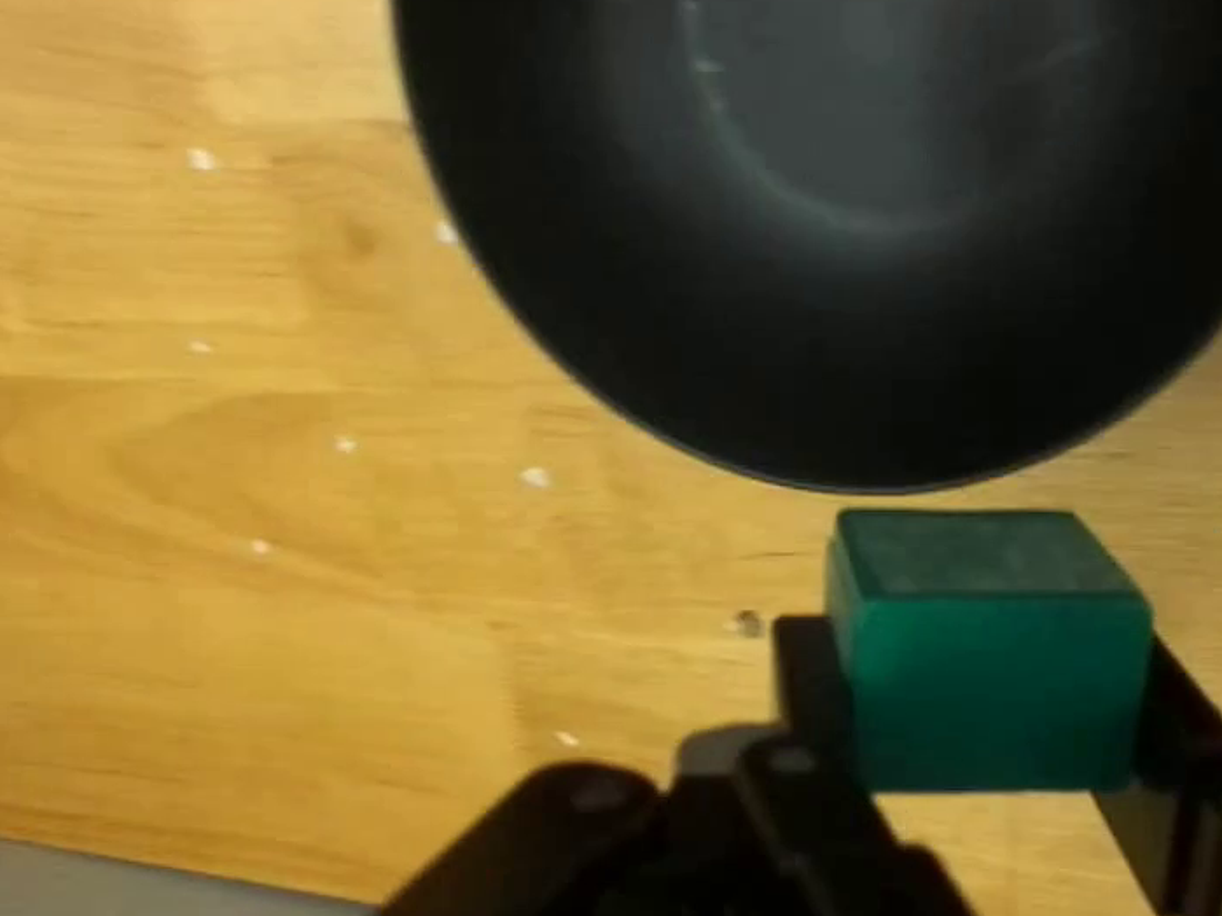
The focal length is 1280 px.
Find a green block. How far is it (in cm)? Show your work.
Location: (992, 693)
Edges: (838, 651), (1151, 651)
Size in pixels = 1151 - 838 = 313 px
Physical size ≈ 3.5 cm
Depth = focal length · physical size / size in pixels = 1280 · 3.5 / 313 = 14.3 cm
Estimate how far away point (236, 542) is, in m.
0.43
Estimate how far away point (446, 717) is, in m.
0.45
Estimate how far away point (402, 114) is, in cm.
32.7
